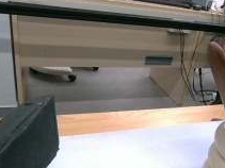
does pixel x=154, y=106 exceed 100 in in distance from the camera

no

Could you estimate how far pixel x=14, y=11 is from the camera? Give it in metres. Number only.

0.960

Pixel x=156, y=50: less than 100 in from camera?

yes

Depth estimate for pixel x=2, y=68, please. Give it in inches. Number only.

52.5

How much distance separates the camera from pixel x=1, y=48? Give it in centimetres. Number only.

128.6

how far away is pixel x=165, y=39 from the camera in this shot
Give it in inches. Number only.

60.8

